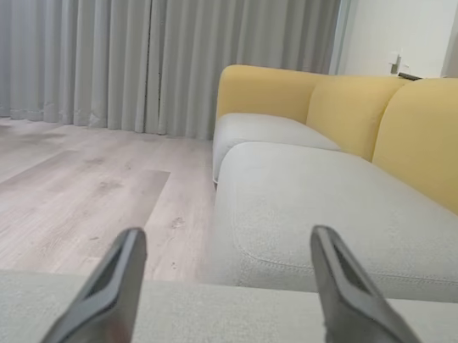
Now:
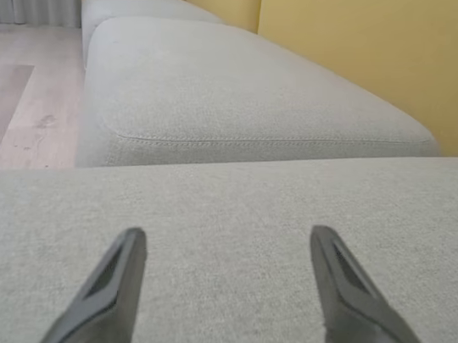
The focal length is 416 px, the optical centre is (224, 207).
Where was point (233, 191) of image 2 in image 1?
hidden
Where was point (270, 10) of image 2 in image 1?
[386, 142]
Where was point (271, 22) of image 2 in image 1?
[386, 153]
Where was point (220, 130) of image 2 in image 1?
hidden
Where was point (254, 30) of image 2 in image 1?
[369, 158]
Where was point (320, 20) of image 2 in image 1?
[435, 157]
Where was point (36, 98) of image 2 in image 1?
[169, 201]
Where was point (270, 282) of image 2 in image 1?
out of view
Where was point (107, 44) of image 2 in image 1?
[240, 169]
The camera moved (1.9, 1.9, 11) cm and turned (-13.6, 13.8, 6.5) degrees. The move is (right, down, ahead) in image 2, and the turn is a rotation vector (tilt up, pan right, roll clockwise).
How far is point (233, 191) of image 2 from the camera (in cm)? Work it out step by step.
Same point in image 1: hidden, so can't triangulate
Depth by eye: about 31.1 cm
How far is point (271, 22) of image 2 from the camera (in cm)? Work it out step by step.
Same point in image 1: (386, 153)
Lens distortion: small
With the camera's turn undone = (386, 153) rotated by (13.6, -13.8, -6.5) degrees = (272, 41)
Disparity in y = 41 - 22 = 19 px
Pixels from centre = 41 - 207 = -166 px
Depth = (focal length * move down - pixels from centre * move ahead) / disparity = (416 * 1.9 - (-166) * 11) / 19 = (790.4 - (-1826)) / 19 = 2616.4 / 19 = 137.7 cm
